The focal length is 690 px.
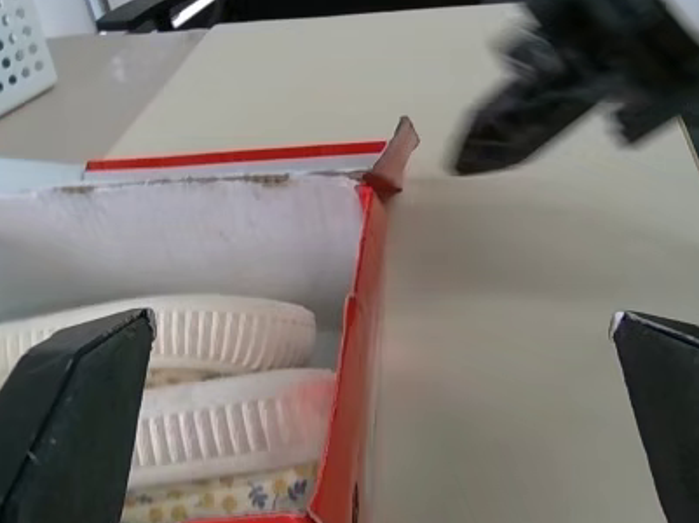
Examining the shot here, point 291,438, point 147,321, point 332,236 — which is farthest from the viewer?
point 332,236

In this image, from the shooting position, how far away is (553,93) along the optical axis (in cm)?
24.9

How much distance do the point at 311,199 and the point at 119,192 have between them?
7.5cm

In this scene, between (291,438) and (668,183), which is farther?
(668,183)

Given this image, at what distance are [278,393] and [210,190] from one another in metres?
0.098

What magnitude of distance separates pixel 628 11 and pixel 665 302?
0.131 m

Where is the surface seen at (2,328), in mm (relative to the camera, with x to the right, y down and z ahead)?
(-129, 25, 249)

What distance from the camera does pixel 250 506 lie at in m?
0.186

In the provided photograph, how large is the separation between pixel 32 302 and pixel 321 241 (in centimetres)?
13.7

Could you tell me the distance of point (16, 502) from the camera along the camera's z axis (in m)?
0.058

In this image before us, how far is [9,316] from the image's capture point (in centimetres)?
30.7

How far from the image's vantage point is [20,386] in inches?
2.82

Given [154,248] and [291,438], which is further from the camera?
[154,248]

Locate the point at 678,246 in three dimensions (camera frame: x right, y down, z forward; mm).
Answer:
(152, -7, 321)

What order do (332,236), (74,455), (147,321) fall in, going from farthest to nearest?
1. (332,236)
2. (147,321)
3. (74,455)

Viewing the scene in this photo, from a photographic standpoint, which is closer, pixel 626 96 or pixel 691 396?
pixel 691 396

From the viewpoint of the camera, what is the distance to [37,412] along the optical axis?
0.067m

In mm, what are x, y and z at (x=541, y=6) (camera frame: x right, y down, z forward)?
(65, -86, 239)

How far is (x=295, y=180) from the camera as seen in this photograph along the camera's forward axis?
0.260m

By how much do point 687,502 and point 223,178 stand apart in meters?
0.211

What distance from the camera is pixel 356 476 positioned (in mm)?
197

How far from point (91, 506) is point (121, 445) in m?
0.013

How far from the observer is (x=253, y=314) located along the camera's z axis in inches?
9.66
